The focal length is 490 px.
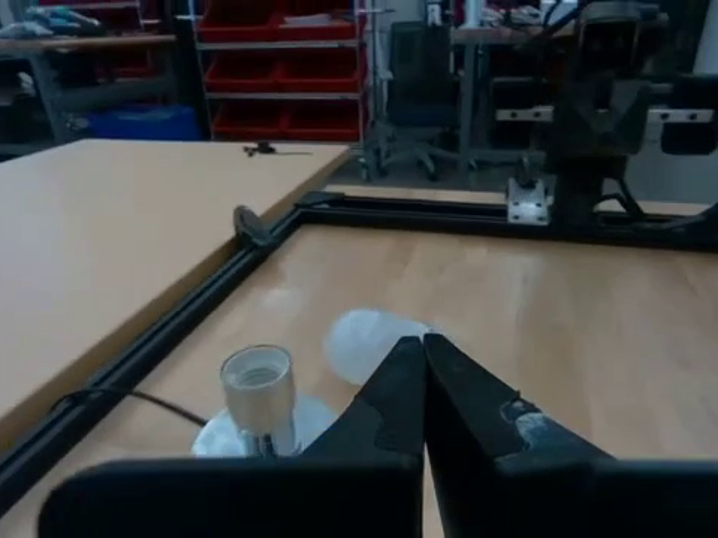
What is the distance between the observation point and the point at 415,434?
0.205 ft

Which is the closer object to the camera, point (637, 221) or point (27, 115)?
point (637, 221)

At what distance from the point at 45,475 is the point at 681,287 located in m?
0.577

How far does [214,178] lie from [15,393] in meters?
0.584

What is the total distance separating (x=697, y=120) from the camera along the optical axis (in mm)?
386

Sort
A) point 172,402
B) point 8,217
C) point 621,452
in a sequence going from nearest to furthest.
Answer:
point 621,452
point 172,402
point 8,217

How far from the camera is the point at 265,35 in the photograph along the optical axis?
10.724 feet

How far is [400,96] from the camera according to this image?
347.0 centimetres

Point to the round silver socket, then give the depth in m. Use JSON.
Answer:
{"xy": [258, 392], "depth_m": 0.273}

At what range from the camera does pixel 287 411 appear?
0.290 m

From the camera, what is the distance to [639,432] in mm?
321

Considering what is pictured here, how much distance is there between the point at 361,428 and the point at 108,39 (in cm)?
383.4

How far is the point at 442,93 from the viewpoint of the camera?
3.383m

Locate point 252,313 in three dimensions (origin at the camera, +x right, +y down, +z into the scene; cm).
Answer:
(-10.6, 4.4, 48.5)

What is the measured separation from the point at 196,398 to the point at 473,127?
286.3 cm

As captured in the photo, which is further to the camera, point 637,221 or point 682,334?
point 637,221

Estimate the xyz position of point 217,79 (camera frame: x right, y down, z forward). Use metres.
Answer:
(-1.002, -1.346, 3.482)

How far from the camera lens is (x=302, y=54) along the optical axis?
3.344 meters
